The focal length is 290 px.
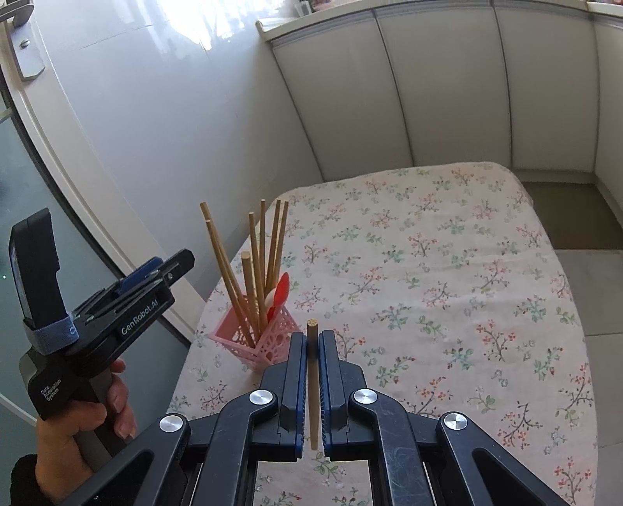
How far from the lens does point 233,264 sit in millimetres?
565

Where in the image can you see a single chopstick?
[312,389]

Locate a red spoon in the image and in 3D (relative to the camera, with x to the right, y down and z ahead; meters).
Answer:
(281,290), at (-0.031, 0.028, 0.290)

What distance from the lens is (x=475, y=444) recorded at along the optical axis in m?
0.04

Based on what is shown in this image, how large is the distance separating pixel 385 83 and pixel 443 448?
40.83 inches

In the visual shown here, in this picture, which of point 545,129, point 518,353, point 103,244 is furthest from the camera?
point 545,129

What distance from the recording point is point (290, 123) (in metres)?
0.98

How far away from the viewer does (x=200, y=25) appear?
1.815 ft

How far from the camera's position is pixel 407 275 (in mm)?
430

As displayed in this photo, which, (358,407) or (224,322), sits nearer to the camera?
(358,407)

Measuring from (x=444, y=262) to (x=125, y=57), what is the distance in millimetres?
737

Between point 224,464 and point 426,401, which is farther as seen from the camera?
point 426,401

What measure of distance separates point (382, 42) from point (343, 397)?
101.6 centimetres

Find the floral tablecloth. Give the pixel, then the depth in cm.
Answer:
(448, 273), 40.4 cm

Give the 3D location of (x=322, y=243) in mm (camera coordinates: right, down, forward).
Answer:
(18, -37, 553)

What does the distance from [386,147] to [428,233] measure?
66.5 centimetres

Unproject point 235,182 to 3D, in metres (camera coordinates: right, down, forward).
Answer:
(-0.208, -0.215, 0.746)

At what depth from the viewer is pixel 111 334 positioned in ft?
0.44

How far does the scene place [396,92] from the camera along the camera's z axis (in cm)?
83.9

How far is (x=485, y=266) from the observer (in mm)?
383
